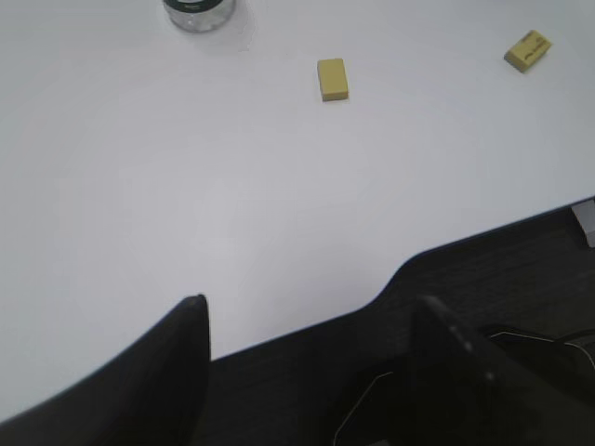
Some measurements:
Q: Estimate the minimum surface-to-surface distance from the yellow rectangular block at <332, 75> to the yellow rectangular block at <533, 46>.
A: 14 centimetres
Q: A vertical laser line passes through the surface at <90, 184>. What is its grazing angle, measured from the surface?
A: 90 degrees
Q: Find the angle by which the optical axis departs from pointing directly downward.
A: 18 degrees
